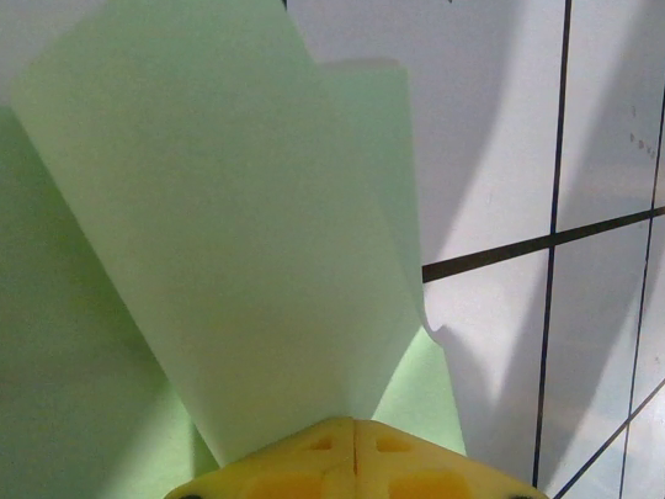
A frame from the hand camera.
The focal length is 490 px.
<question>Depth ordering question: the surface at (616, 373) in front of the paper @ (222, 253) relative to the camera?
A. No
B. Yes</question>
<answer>A</answer>
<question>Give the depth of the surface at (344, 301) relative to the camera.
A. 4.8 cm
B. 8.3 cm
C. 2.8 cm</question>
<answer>B</answer>
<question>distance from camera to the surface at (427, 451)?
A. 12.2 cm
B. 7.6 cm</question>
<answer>B</answer>
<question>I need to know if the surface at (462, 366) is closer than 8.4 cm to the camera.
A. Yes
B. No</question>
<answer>B</answer>
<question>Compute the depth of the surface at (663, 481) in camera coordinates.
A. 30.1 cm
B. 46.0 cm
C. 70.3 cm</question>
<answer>A</answer>
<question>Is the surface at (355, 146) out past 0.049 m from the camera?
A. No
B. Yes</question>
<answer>B</answer>
